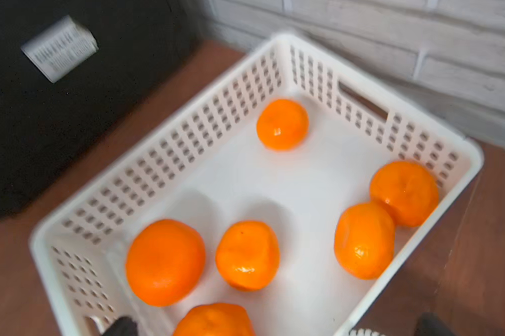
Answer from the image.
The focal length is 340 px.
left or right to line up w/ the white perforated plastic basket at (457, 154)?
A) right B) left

A

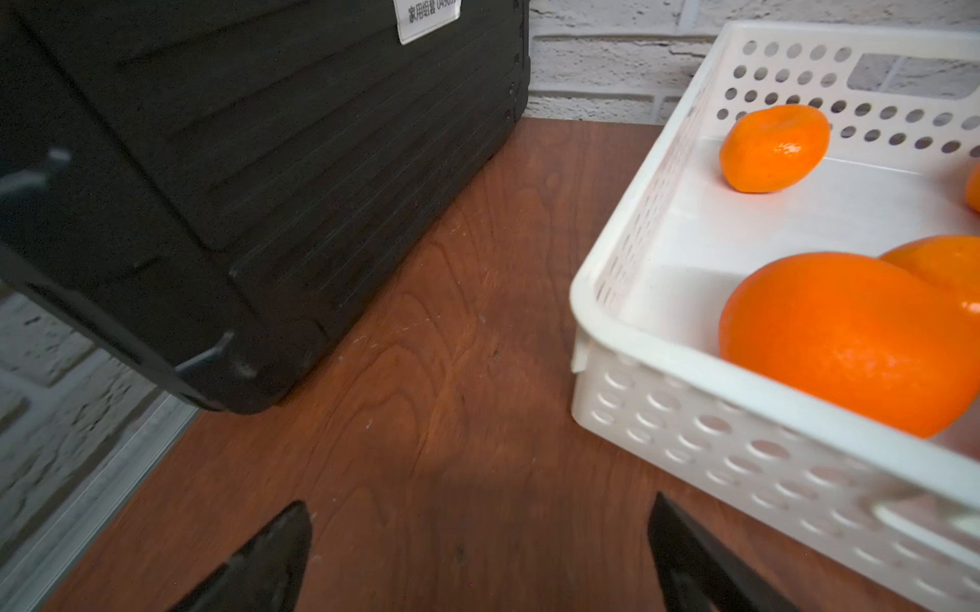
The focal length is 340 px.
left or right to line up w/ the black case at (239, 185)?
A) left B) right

A

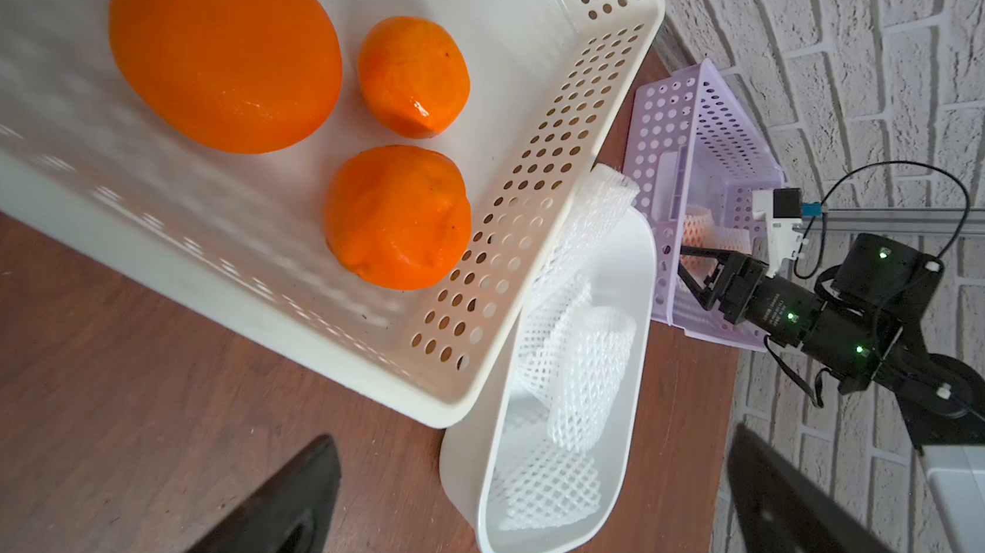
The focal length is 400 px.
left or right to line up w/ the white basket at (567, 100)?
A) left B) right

B

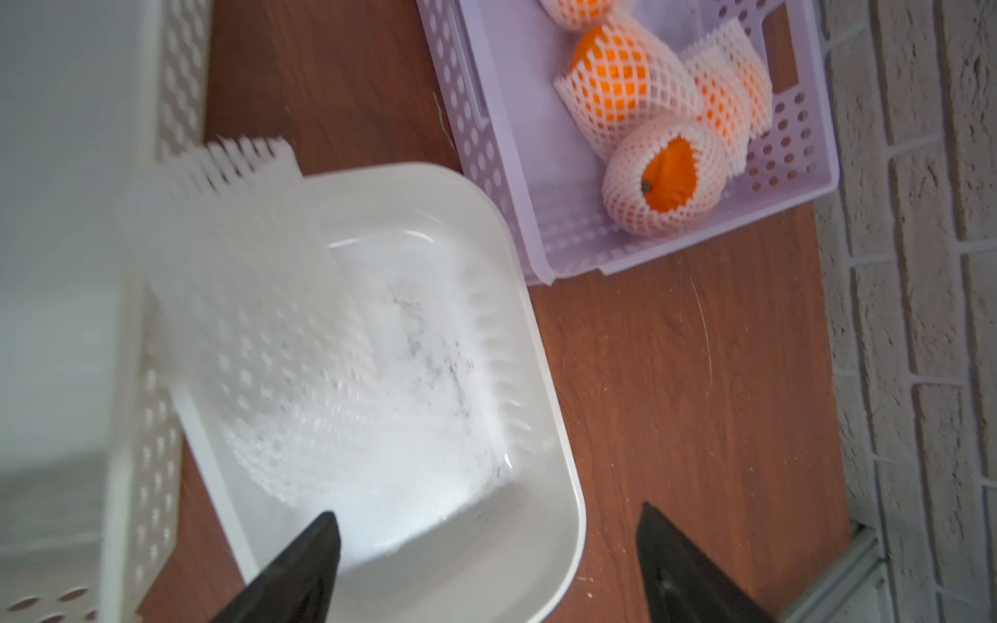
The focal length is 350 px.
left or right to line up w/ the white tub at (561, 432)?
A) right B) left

A

